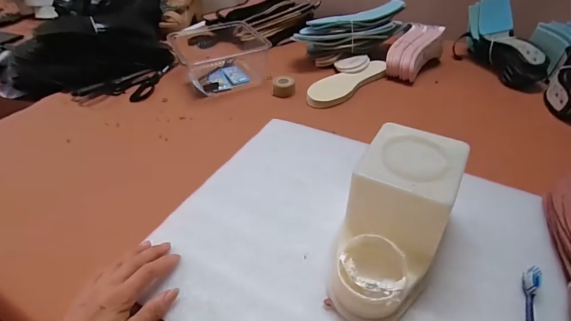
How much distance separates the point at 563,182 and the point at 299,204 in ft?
1.102

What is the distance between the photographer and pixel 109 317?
310 mm

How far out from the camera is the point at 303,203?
457mm

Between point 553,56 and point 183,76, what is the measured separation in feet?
2.525

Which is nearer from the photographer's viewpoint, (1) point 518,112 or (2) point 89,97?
(1) point 518,112

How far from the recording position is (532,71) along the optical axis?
2.153 feet

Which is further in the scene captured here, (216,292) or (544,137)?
(544,137)

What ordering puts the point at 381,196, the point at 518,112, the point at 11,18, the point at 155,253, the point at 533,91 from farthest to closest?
the point at 11,18 > the point at 533,91 > the point at 518,112 > the point at 155,253 > the point at 381,196

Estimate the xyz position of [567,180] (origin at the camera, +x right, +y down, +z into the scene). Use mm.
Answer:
(360, 25, 429)

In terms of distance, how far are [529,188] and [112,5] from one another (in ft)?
4.116

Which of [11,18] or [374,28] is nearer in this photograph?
[374,28]

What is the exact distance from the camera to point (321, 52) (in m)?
0.805

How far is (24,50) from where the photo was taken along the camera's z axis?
0.799m

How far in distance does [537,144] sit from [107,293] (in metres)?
0.604

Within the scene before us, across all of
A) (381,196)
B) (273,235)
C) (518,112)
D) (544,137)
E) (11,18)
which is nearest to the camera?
(381,196)

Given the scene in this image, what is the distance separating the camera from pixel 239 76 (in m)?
0.770

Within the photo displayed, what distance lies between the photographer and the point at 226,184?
0.488 meters

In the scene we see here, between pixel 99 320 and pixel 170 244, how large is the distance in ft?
0.371

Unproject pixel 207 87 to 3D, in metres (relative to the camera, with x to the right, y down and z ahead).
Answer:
(-0.168, -0.158, 0.727)

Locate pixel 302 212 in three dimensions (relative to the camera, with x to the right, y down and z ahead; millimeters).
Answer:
(22, 69, 444)

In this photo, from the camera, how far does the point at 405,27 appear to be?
822 millimetres

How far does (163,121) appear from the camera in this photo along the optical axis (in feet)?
2.124

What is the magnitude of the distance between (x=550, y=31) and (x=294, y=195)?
2.078 ft
